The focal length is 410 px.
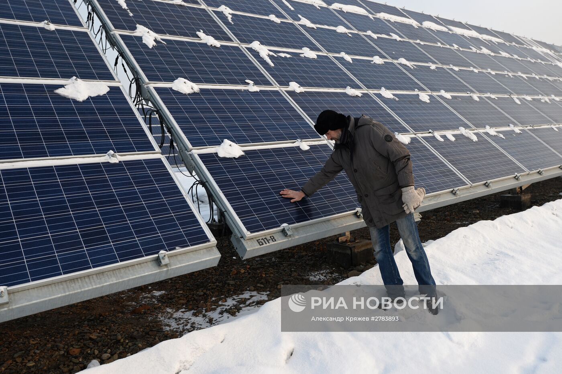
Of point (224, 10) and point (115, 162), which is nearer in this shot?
point (115, 162)

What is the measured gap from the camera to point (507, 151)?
9023 millimetres

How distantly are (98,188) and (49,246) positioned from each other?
864mm

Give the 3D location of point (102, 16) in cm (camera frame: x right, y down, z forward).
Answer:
(-308, -296, 709)

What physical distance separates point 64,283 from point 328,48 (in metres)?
7.78

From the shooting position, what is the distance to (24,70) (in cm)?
541

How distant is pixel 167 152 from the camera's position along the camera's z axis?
1448 centimetres

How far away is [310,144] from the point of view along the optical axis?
643cm

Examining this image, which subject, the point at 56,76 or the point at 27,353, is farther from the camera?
the point at 56,76

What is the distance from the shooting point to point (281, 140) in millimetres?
6238

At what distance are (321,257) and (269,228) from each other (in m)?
2.78

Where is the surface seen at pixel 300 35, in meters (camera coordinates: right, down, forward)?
(0.44, -3.54, 9.54)

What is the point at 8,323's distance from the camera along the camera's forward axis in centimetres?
518

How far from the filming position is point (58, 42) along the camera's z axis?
6.16 meters

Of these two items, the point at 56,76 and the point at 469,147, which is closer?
the point at 56,76

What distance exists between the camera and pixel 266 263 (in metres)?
7.31

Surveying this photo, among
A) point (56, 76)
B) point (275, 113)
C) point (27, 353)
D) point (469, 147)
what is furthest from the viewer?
point (469, 147)

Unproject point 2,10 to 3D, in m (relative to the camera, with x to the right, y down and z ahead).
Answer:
(-4.29, -2.72, 6.30)

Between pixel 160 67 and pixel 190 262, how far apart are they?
11.8ft

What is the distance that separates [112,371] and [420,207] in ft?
15.5

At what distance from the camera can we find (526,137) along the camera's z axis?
33.5 ft

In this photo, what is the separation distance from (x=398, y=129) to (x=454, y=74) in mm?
5326

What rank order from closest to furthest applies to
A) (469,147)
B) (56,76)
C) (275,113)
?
1. (56,76)
2. (275,113)
3. (469,147)
